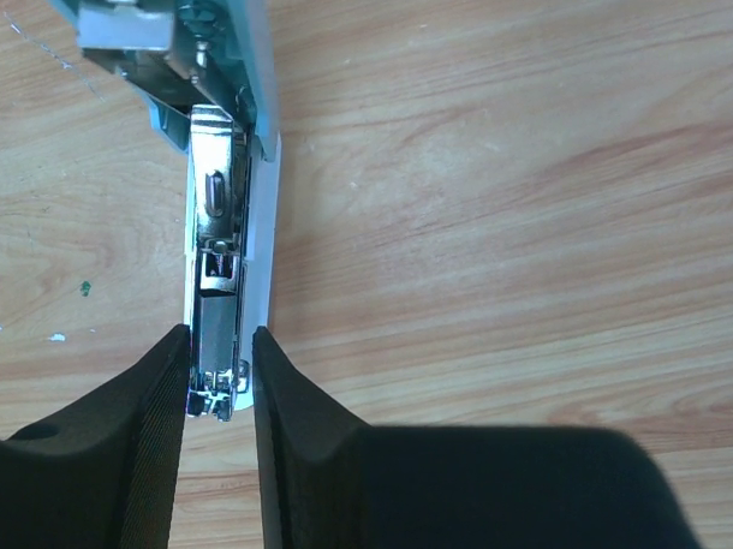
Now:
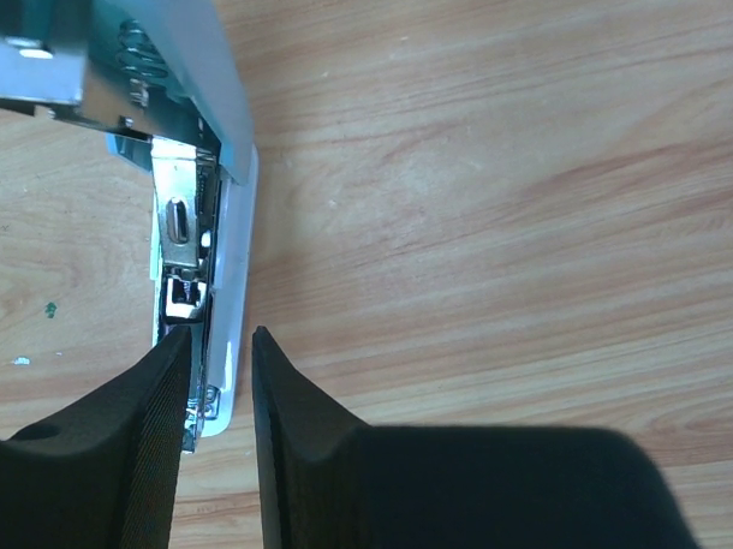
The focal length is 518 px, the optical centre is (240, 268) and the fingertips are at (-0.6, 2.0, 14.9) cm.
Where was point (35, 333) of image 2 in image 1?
[71, 310]
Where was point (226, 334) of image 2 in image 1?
[257, 308]
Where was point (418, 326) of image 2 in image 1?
[438, 305]
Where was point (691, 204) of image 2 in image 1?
[711, 184]
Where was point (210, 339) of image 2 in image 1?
[243, 313]
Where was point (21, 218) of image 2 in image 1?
[59, 200]
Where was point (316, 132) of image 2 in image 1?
[338, 117]
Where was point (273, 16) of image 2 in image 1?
[298, 7]
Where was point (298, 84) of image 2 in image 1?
[322, 71]
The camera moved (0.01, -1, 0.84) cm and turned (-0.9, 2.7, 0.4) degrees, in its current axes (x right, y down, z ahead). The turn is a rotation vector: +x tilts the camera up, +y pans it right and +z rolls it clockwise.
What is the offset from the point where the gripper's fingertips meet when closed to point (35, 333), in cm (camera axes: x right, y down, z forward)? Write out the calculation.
Match in image 1: (71, 310)
Lens distortion: small
With the camera's turn undone = (71, 310) rotated by (0.9, -2.7, -0.4) degrees = (44, 304)
Parallax in y = 304 - 333 = -29 px
Pixels from centre = 304 - 268 = 36 px
Depth = (focal length * move down - pixels from centre * move ahead) / parallax = (518 * (-1) - 36 * 0.84) / (-29) = (-518 - 30.24) / (-29) = -548.24 / (-29) = 18.9 cm
Right of the camera = (x - centre x) * depth / focal length = (35 - 240) * 18.9 / 518 = -7.5 cm
Down from the camera = (y - centre y) * depth / focal length = (333 - 268) * 18.9 / 518 = 2.4 cm
Offset = (right, down, depth) - fingertips = (-7.5, 2.4, 18.9) - (-0.6, 2.0, 14.9) = (-6.9, 0.4, 4.0) cm
Between the fingers? no
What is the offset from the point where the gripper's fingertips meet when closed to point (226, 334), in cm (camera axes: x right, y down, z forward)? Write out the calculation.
Match in image 1: (257, 308)
Lens distortion: small
With the camera's turn undone = (257, 308) rotated by (0.9, -2.7, -0.4) degrees = (233, 300)
Parallax in y = 300 - 334 = -34 px
Pixels from centre = 300 - 268 = 32 px
Depth = (focal length * move down - pixels from centre * move ahead) / parallax = (518 * (-1) - 32 * 0.84) / (-34) = (-518 - 26.88) / (-34) = -544.88 / (-34) = 16.0 cm
Right of the camera = (x - centre x) * depth / focal length = (226 - 240) * 16.0 / 518 = -0.4 cm
Down from the camera = (y - centre y) * depth / focal length = (334 - 268) * 16.0 / 518 = 2.0 cm
Offset = (right, down, depth) - fingertips = (-0.4, 2.0, 16.0) - (-0.6, 2.0, 14.9) = (0.2, 0.0, 1.1) cm
Between the fingers? maybe
